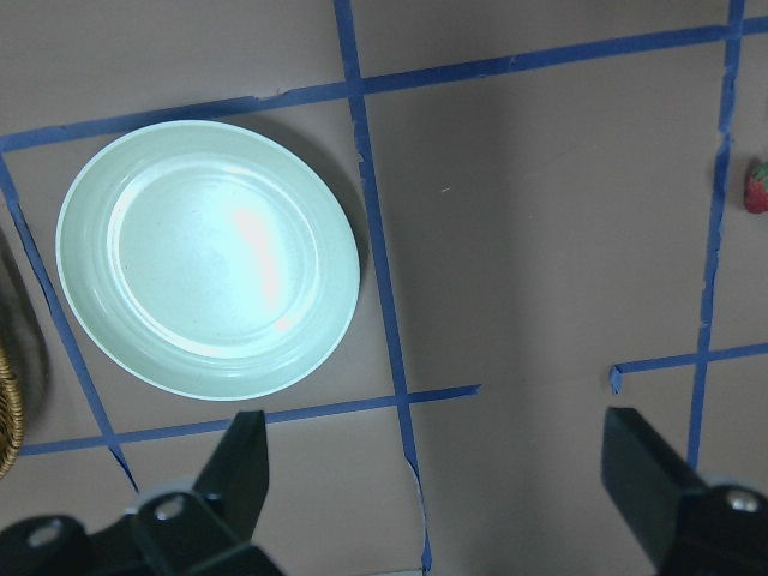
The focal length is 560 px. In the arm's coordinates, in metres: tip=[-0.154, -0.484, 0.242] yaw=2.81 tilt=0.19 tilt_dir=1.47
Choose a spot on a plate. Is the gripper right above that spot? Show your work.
Plate: pixel (207, 252)
Going straight down, the gripper lands at: (401, 210)
Gap right in the image ≈ -0.135 m
Gap up in the image ≈ -0.025 m
Image right, in the arm's axes = (cos(yaw), sin(yaw)) = (cos(2.81), sin(2.81)) = (-0.946, 0.326)
Image up, in the arm's axes = (-sin(yaw), cos(yaw)) = (-0.326, -0.946)
Move = gap right × image right + gap up × image up = -0.135 × (-0.946, 0.326) + (-0.025) × (-0.326, -0.946) = (0.136, -0.020) m
New position = tip + move = (-0.154, -0.484) + (0.136, -0.020) = (-0.018, -0.504) m
Distance to move = √(0.136² + (-0.020)²) = 0.137 m
Lined up (within 0.02 m)? 0.137 ≥ 0.02, so no
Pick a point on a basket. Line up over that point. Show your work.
Basket: pixel (12, 411)
Going straight down, the gripper lands at: (401, 210)
Gap right in the image ≈ -0.277 m
Gap up in the image ≈ -0.126 m
Image right, in the arm's axes = (cos(yaw), sin(yaw)) = (cos(2.81), sin(2.81)) = (-0.946, 0.326)
Image up, in the arm's axes = (-sin(yaw), cos(yaw)) = (-0.326, -0.946)
Move = gap right × image right + gap up × image up = -0.277 × (-0.946, 0.326) + (-0.126) × (-0.326, -0.946) = (0.303, 0.029) m
New position = tip + move = (-0.154, -0.484) + (0.303, 0.029) = (0.149, -0.455) m
Distance to move = √(0.303² + 0.029²) = 0.304 m
Already lined up (within 0.02 m)? 0.304 ≥ 0.02, so no
